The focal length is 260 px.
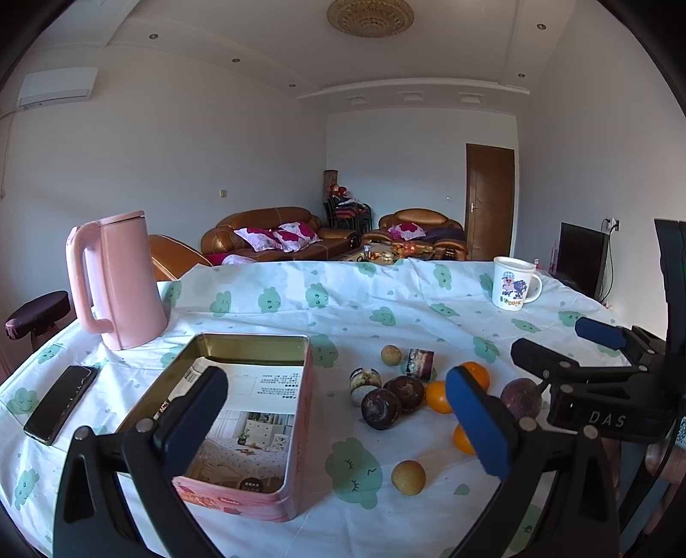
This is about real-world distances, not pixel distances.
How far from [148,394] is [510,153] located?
16.432 feet

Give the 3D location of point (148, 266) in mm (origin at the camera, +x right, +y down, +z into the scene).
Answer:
(-315, -46, 359)

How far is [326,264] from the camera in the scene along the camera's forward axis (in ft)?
1.78

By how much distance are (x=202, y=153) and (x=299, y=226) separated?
156.4 centimetres

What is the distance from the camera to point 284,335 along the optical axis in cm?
29.9

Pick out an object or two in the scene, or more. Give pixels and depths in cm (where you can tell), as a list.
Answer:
- open pink tin [240,412]: 23.4 cm
- pink kettle [114,279]: 29.4 cm
- black phone [59,407]

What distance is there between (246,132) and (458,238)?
325.1cm

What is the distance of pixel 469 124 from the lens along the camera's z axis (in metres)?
3.37

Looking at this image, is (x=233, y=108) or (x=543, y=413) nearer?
(x=543, y=413)

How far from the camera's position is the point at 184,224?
2.31m

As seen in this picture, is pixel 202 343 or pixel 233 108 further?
pixel 233 108

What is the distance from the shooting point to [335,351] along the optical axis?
348 mm

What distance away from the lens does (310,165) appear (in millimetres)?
4174

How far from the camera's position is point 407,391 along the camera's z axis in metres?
0.24

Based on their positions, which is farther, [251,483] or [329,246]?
[329,246]

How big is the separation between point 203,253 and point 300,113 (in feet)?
9.71

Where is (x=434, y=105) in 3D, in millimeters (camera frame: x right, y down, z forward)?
(1701, -3240, 3424)

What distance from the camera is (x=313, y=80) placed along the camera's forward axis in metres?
2.92
